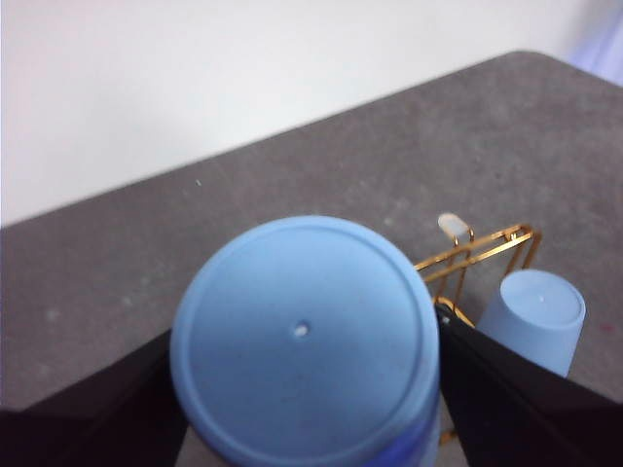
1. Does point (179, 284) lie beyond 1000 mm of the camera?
No
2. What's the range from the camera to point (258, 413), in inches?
3.3 in, roughly.
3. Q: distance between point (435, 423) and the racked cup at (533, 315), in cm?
Roughly 24.3 cm in a straight line.
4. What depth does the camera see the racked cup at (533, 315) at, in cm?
About 30.8 cm from the camera.
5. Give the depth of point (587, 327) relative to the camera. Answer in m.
0.465 m.
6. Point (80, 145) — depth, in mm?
Point (80, 145) sits about 595 mm away.
